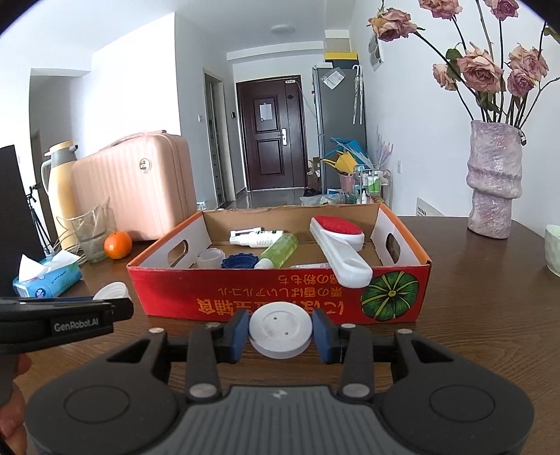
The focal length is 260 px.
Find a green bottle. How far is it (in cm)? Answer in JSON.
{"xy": [273, 258], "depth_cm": 36.3}
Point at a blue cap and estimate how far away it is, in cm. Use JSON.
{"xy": [242, 259], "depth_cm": 39.0}
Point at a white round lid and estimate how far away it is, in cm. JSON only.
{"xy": [280, 327], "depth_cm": 12.7}
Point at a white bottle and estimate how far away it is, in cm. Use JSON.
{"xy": [261, 239], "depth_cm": 44.7}
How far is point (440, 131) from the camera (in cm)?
96.7
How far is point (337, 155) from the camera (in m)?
2.625
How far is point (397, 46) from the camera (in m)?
1.185
